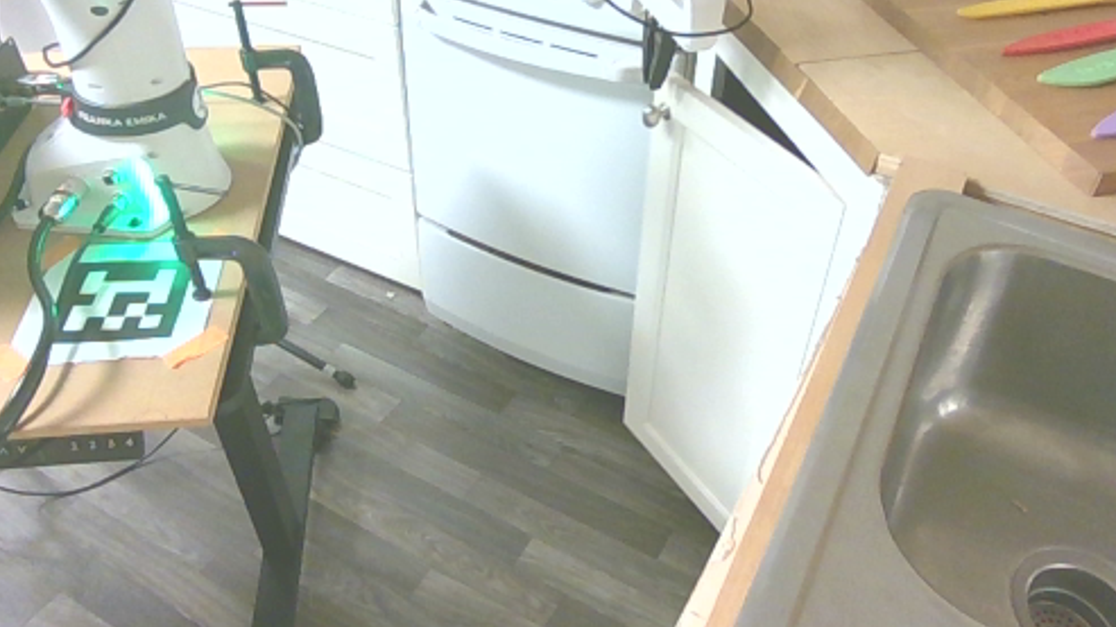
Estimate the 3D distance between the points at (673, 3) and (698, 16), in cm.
5.1
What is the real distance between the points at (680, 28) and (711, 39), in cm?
3.9
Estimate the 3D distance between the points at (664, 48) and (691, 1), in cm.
12.6
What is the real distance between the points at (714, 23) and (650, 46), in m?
0.129
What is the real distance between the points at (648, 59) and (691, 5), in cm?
15.4
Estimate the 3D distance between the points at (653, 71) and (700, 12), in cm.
14.8
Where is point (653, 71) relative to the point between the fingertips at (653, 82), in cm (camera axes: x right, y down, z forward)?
-0.2, -1.0, -2.6
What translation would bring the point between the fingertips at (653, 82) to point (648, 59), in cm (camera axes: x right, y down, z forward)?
-0.7, -2.5, -2.3
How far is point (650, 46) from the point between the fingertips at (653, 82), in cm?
5.3
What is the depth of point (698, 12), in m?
0.982
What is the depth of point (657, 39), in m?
1.090
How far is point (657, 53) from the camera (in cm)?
109.7
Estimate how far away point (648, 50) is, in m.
1.118
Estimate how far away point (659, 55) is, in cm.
110.2
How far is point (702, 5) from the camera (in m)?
0.981
